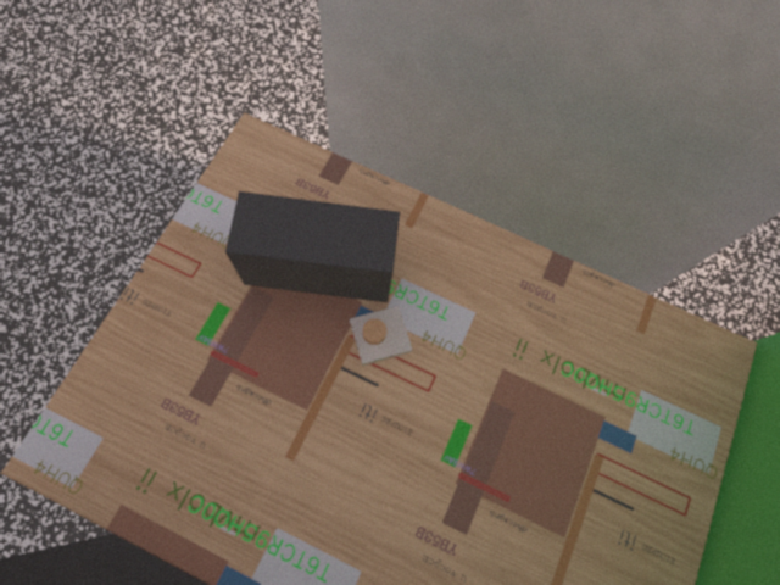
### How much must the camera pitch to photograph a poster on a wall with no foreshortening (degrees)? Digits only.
71

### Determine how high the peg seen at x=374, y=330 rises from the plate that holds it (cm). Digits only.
1.9

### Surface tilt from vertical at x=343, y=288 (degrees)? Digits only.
0

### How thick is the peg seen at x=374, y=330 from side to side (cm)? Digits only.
3.3

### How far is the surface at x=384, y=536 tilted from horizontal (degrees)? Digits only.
0

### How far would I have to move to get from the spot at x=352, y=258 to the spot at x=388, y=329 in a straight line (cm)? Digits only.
13.5

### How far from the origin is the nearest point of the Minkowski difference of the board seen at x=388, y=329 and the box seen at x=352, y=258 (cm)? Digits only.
1.3

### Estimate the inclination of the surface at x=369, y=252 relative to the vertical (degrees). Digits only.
90

